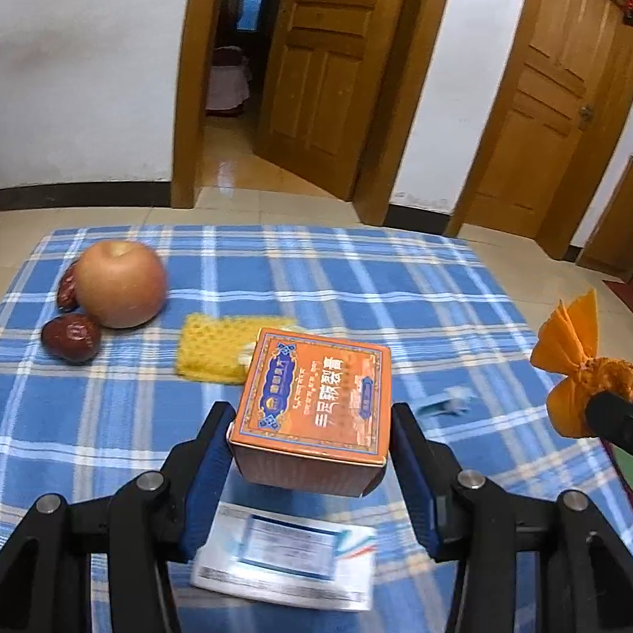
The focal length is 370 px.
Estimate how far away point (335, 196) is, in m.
1.877
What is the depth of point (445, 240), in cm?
46.9
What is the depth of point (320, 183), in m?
1.918
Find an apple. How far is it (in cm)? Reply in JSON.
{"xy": [122, 284], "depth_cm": 23.0}
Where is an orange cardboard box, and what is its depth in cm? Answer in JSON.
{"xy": [317, 408], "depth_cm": 10.8}
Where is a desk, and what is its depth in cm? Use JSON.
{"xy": [24, 459], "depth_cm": 16.4}
